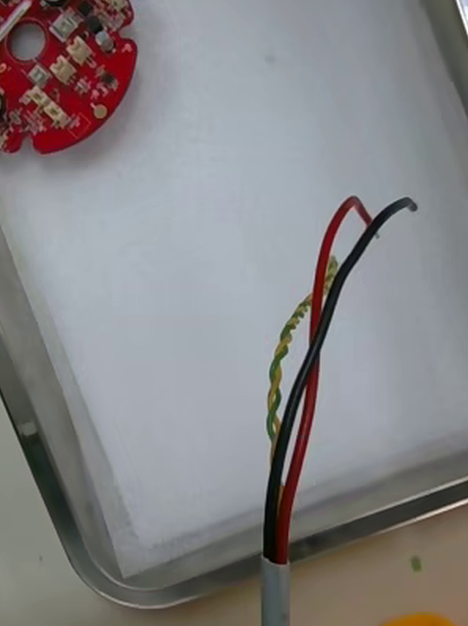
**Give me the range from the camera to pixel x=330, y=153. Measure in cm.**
30.4 centimeters

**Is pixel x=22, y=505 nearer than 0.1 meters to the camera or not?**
no

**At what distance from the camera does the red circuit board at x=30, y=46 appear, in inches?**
12.1 inches

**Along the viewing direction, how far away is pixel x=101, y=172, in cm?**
31.0 centimeters

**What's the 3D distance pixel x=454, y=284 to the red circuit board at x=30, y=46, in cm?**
22.8 centimeters

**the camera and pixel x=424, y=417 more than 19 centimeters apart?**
yes

